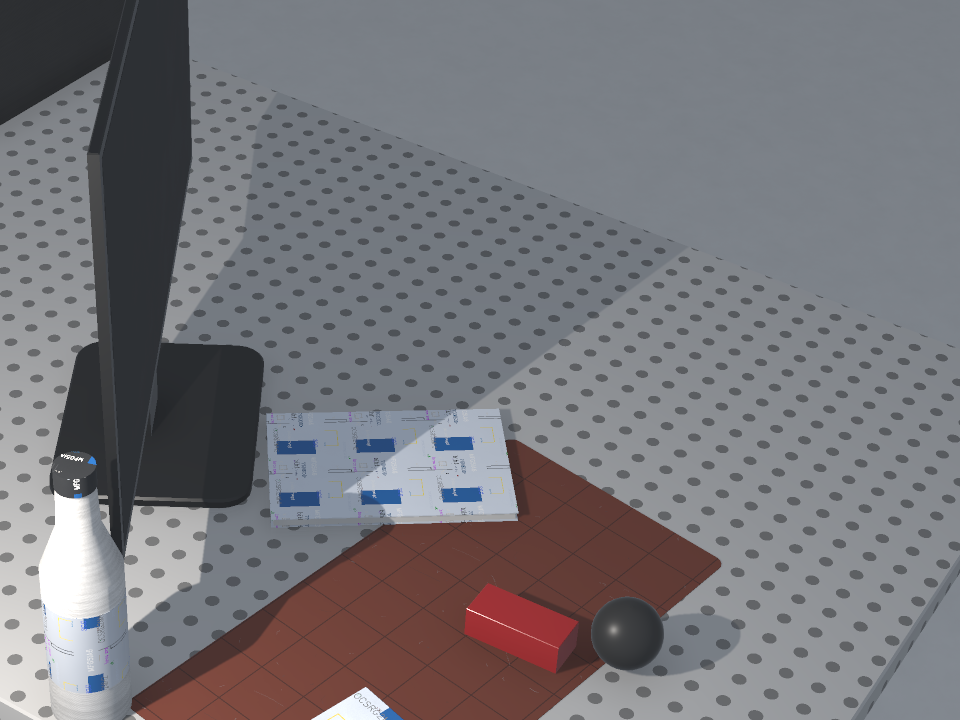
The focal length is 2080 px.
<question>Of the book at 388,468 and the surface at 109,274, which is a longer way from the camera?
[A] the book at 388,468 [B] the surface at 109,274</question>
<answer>[A] the book at 388,468</answer>
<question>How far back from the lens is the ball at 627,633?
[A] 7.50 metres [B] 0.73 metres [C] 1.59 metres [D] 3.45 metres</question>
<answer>[C] 1.59 metres</answer>
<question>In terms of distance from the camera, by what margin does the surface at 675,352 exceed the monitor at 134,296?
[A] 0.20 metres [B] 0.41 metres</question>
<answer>[B] 0.41 metres</answer>
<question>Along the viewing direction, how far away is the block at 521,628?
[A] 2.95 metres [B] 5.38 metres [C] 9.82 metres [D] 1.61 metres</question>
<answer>[D] 1.61 metres</answer>
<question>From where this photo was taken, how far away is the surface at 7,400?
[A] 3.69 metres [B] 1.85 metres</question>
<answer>[B] 1.85 metres</answer>
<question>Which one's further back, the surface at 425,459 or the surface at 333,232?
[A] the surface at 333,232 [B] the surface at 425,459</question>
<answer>[A] the surface at 333,232</answer>
